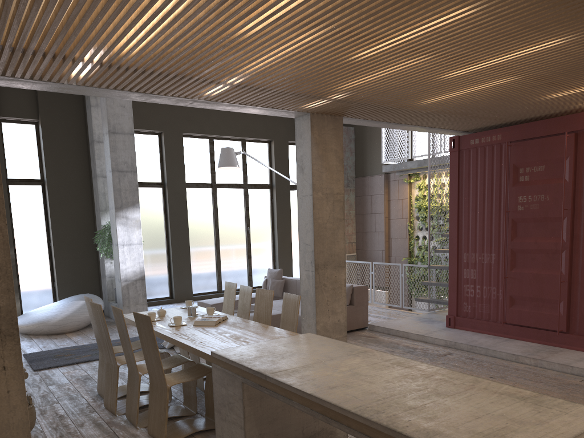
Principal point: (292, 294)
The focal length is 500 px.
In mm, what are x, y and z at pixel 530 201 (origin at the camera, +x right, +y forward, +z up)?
(3330, 6995, 1297)

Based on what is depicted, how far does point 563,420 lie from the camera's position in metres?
2.46

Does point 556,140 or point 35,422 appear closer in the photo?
point 35,422

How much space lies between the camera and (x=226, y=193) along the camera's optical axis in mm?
13604

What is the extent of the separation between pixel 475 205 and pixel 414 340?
2.31 m

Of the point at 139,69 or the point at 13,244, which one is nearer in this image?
the point at 139,69

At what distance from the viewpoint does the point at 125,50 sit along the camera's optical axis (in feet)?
12.6

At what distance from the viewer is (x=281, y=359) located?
3.77 m

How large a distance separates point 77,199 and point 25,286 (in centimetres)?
218

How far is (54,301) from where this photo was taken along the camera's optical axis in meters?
11.2

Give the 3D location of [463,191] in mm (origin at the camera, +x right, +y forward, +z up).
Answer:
(2718, 7905, 1628)

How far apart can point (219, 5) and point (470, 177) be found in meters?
5.72

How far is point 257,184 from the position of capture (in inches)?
555

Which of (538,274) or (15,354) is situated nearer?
(15,354)

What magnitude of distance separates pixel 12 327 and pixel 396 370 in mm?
2312

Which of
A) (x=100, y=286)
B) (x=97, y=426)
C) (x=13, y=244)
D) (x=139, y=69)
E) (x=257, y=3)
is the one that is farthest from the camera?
(x=100, y=286)

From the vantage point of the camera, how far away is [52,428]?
495cm

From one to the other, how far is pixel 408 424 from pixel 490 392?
708 millimetres

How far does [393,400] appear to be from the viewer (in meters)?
2.82

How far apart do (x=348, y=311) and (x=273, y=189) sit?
6.76 m

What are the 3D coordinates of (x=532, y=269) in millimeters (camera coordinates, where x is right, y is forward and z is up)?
(3416, 7091, 353)

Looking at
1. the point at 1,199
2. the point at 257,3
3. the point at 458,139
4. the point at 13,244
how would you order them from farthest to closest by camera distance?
the point at 13,244 → the point at 458,139 → the point at 257,3 → the point at 1,199

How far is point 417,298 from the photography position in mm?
9398
